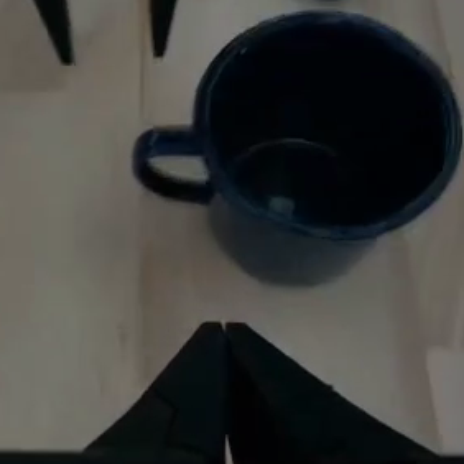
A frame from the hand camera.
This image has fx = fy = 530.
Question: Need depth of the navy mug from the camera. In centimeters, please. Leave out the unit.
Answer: 27.3

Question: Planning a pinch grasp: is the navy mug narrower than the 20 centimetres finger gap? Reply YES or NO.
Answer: YES

